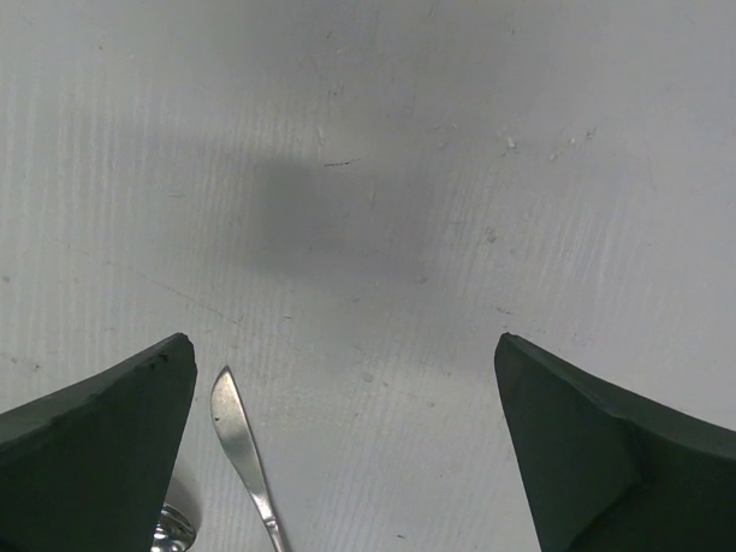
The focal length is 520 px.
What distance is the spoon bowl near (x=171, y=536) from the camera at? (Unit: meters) around 0.228m
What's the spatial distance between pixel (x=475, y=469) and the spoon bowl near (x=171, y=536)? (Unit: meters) around 0.142m
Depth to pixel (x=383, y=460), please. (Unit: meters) around 0.234m
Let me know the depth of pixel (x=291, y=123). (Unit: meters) around 0.194m
